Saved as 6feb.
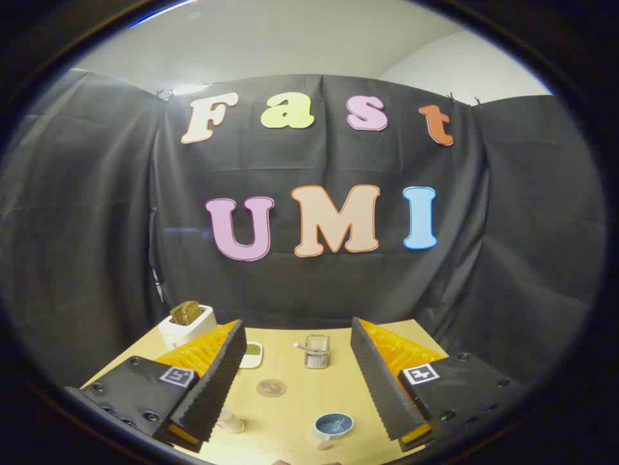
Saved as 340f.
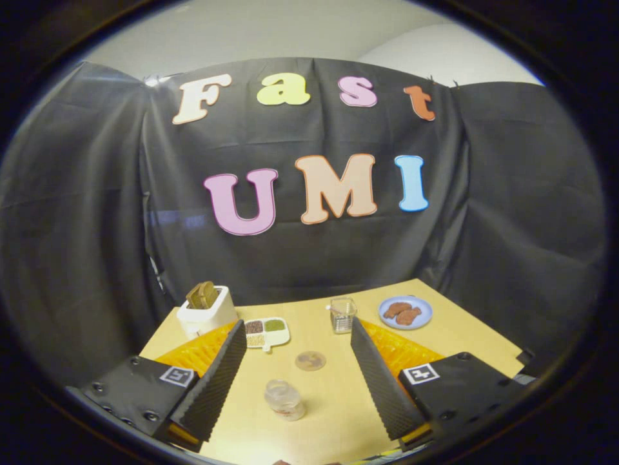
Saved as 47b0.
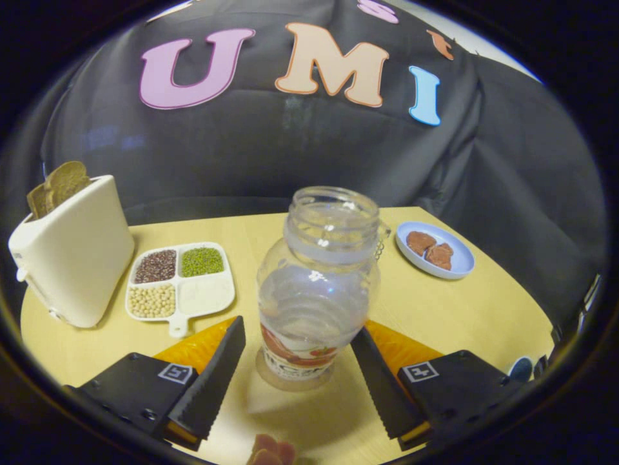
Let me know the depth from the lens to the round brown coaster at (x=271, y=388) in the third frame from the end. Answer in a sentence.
I'd say 16.5 inches.
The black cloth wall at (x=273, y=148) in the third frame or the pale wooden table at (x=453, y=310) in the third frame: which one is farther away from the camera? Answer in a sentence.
My answer is the black cloth wall.
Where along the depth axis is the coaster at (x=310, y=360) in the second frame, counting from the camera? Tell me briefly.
Somewhere near 18.6 inches.
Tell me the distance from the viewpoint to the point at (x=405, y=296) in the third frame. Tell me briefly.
Roughly 11.7 inches.
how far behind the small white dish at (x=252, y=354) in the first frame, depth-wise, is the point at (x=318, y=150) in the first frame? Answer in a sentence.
I'd say 8.6 inches.
